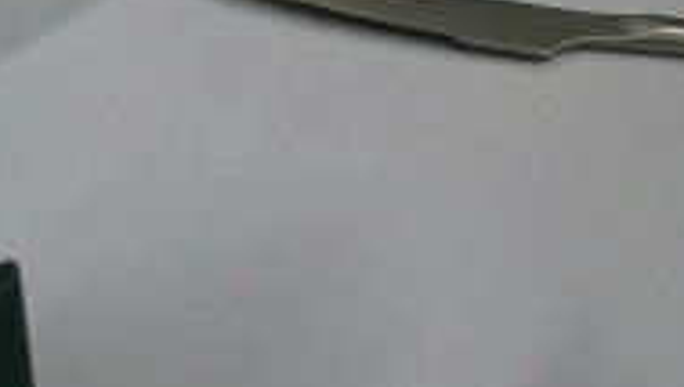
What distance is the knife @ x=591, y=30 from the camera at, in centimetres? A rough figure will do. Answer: 22 cm
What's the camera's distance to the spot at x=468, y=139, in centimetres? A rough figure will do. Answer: 19 cm
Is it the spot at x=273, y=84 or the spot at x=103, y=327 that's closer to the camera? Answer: the spot at x=103, y=327
